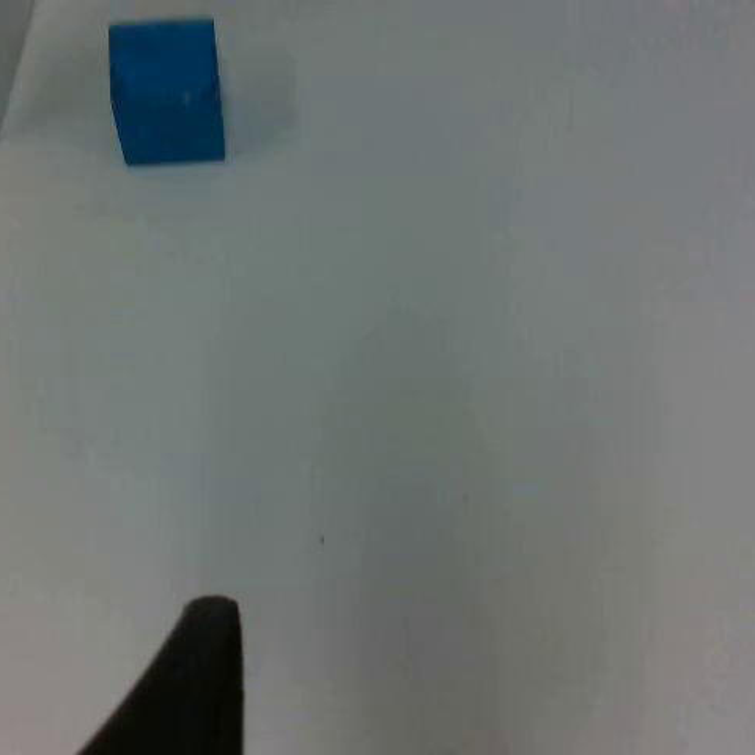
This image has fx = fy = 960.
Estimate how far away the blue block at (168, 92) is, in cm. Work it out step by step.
Real span: about 4.8 cm
Edges: (111, 97), (219, 88)
Span in the image = sqrt((219 - 111)^2 + (97 - 88)^2) = 108 px
Distance from the camera = focal length * real span / span in the image = 960 * 4.8 / 108 = 42.7 cm
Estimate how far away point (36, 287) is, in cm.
44.3
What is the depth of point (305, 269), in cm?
44.7
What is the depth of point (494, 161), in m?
0.475
